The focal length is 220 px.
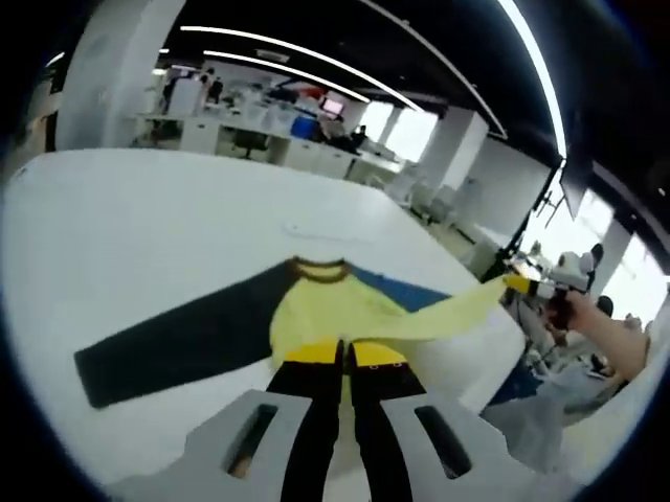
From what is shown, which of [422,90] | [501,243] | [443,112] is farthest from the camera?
[443,112]

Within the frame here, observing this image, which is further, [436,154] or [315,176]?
[436,154]

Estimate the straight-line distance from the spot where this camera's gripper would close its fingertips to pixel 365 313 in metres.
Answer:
0.307

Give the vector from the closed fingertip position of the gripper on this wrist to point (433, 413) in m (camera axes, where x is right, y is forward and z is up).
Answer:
(0.031, -0.073, -0.002)

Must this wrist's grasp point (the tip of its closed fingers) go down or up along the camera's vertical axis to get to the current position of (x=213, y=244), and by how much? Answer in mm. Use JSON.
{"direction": "up", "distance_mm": 55}

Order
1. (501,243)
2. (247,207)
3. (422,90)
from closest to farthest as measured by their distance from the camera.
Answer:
(247,207)
(501,243)
(422,90)

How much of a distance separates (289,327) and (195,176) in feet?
2.093

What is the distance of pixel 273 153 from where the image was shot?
8.593 feet

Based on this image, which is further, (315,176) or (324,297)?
(315,176)

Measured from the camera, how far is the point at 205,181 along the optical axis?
0.612m

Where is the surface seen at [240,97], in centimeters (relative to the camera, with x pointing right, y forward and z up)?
(-274.5, 442.4, 391.7)

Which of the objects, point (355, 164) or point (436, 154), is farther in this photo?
point (436, 154)

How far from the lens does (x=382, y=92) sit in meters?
5.611

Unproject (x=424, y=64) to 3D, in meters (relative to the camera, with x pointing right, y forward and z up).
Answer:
(1.360, 2.637, 3.087)

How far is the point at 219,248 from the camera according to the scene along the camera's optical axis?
40.3cm

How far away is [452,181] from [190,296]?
15.387ft

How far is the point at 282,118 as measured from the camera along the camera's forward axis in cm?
207.5

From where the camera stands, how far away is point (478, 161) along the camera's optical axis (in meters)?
4.242

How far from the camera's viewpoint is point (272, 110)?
1966 mm

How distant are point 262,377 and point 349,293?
9.94 inches

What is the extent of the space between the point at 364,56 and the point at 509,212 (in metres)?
4.449

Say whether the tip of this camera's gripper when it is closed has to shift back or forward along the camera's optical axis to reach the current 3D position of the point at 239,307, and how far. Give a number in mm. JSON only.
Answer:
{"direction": "forward", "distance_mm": 186}

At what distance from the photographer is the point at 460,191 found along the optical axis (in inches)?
184.93

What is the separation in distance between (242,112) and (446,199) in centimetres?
355.2

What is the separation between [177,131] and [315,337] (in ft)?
15.095

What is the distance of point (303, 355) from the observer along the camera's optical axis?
9.4 cm

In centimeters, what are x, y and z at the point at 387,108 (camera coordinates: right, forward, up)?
(134.4, 583.1, 426.5)
